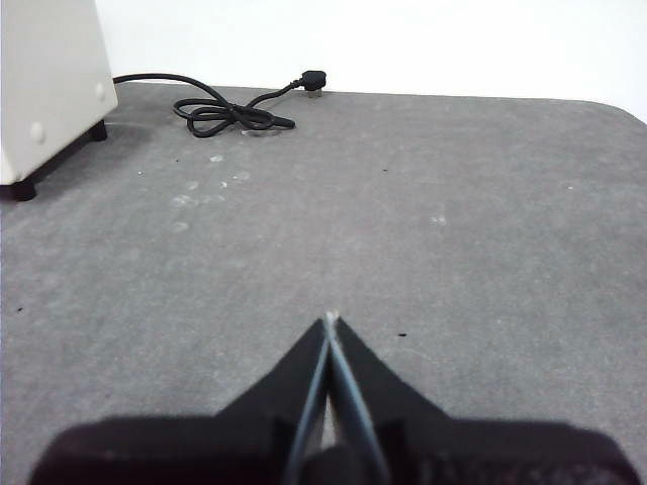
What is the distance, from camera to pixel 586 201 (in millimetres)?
445

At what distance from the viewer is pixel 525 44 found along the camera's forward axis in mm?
669

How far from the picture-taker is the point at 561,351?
11.16 inches

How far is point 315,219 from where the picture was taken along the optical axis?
40.2 centimetres

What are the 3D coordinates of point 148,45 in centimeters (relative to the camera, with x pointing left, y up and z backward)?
(28.1, 29.9, -70.2)

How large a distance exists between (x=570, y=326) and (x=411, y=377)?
0.120 m

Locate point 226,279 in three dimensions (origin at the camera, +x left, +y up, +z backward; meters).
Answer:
(0.076, -0.028, -0.329)

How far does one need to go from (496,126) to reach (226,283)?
0.449m

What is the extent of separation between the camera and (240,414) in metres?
0.077

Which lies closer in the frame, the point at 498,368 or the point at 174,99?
the point at 498,368

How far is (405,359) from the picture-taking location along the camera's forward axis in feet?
0.897

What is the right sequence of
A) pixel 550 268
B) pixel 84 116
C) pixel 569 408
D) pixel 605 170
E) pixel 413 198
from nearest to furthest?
pixel 569 408
pixel 550 268
pixel 413 198
pixel 84 116
pixel 605 170

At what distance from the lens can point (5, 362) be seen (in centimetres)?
26.0

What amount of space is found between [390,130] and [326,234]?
0.259 metres

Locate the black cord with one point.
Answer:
(227,109)

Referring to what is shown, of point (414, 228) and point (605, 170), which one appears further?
point (605, 170)

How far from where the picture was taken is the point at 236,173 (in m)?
0.471

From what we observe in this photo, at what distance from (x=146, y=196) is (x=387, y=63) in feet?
1.444
